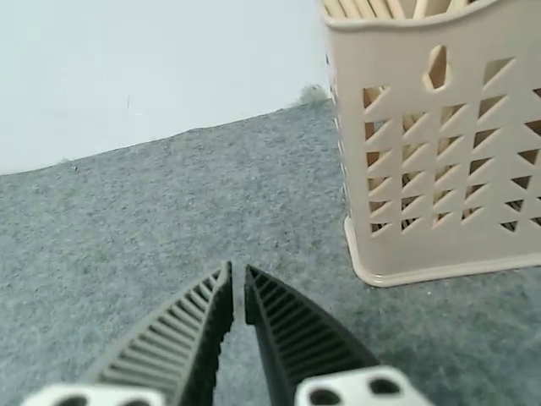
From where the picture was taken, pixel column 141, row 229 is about 14 inches away.
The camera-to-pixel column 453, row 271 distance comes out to 9 inches.
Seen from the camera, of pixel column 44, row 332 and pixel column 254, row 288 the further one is pixel column 44, row 332.
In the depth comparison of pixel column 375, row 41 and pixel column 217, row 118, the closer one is pixel column 375, row 41.
